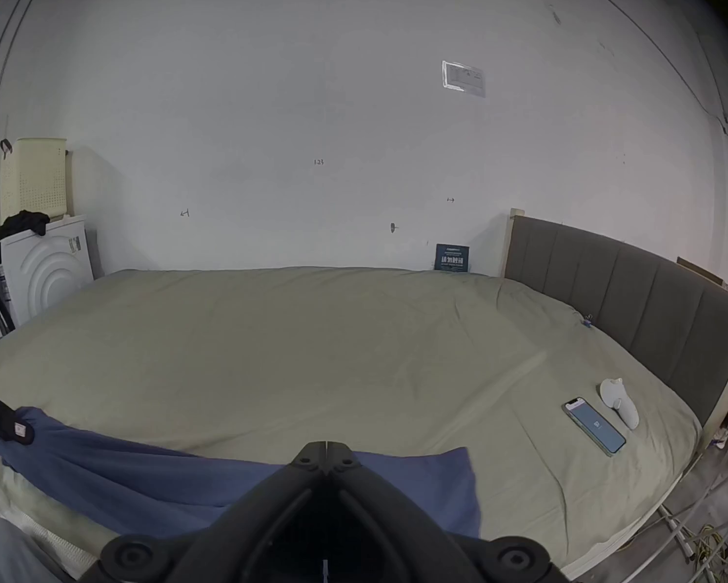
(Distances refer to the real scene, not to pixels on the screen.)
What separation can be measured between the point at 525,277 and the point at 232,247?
1313mm

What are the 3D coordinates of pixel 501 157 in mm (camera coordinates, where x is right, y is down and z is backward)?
(691, -669, -1189)

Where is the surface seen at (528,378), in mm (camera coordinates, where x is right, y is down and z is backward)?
(336, 162, -481)

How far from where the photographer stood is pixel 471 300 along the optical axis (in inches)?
33.94

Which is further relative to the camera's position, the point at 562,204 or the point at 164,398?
the point at 562,204

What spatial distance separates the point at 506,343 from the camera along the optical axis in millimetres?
603

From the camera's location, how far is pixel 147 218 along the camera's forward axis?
1064 millimetres

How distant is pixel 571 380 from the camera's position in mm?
475

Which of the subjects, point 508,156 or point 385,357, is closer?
point 385,357

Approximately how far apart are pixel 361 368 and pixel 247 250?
0.94 meters

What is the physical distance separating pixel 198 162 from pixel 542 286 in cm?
154.8

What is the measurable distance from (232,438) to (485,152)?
1449 millimetres

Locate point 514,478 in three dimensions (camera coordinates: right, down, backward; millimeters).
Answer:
(205, 231, -272)

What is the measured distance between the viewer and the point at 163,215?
107.5 centimetres

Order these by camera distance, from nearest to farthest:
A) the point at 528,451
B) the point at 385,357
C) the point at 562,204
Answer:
the point at 528,451
the point at 385,357
the point at 562,204

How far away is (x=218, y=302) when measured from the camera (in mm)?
723

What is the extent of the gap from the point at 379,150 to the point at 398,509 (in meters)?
1.27

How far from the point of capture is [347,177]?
1153mm

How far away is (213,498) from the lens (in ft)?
0.60

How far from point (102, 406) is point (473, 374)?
670 mm

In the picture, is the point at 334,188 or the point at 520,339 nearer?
the point at 520,339

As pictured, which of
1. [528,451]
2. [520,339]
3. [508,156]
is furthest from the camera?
[508,156]

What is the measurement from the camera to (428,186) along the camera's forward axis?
1205 millimetres
